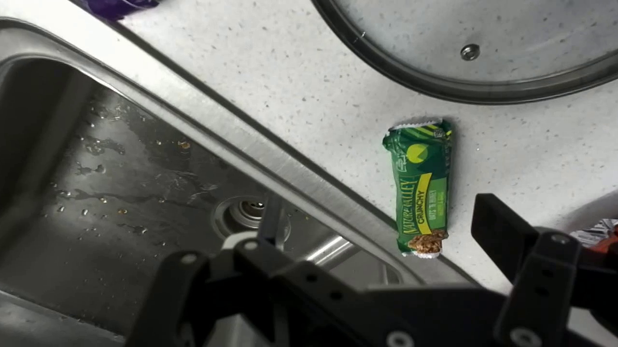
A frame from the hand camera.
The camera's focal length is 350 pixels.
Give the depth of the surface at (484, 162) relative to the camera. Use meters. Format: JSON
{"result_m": 0.277}
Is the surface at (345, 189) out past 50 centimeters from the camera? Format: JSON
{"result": false}
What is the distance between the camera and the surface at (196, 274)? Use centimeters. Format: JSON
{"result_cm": 9.9}
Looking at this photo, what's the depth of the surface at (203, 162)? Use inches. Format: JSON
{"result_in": 17.9}
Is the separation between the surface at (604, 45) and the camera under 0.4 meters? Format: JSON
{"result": true}
